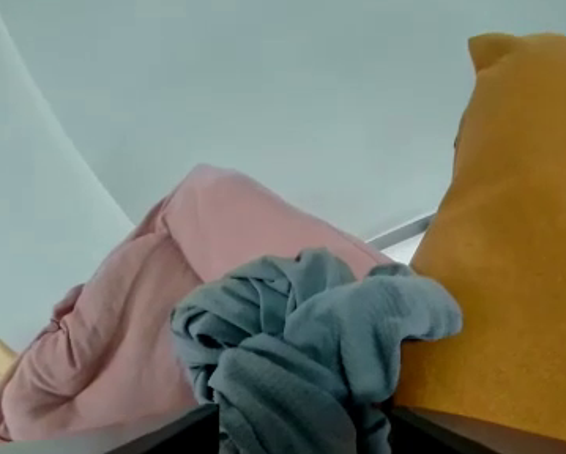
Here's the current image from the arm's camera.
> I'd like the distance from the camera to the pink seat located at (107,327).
The image puts the pink seat located at (107,327) at a depth of 23.4 cm.
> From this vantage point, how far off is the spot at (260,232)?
The spot at (260,232) has a depth from the camera of 27.4 cm.
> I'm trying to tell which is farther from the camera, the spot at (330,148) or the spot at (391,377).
Of the spot at (330,148) and the spot at (391,377), the one with the larger depth is the spot at (330,148).
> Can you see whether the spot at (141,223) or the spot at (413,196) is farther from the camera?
Between the spot at (141,223) and the spot at (413,196), the object deeper in the scene is the spot at (413,196).
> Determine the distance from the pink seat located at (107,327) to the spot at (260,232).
The real-world distance between the pink seat located at (107,327) and the spot at (260,232) is approximately 21.4 cm.
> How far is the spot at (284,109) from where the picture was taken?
In camera coordinates, the spot at (284,109) has a depth of 51.4 cm.
